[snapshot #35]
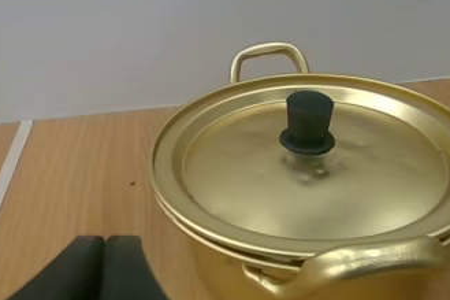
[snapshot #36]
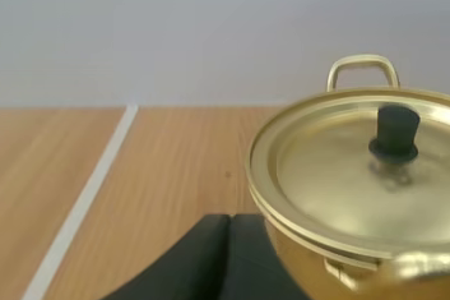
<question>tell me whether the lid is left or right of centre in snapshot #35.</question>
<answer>Right.</answer>
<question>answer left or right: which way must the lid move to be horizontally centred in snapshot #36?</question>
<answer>Left.</answer>
